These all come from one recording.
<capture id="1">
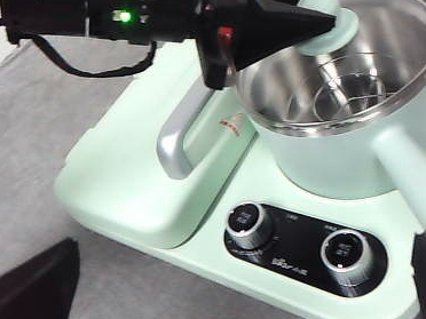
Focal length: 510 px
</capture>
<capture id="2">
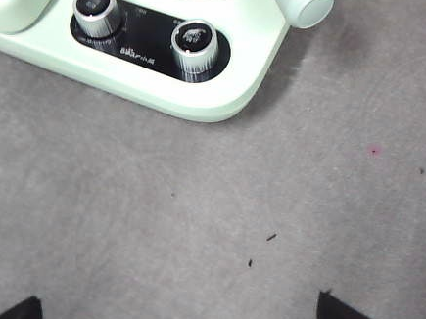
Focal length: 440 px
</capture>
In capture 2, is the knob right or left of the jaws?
left

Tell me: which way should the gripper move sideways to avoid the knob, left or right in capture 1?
left

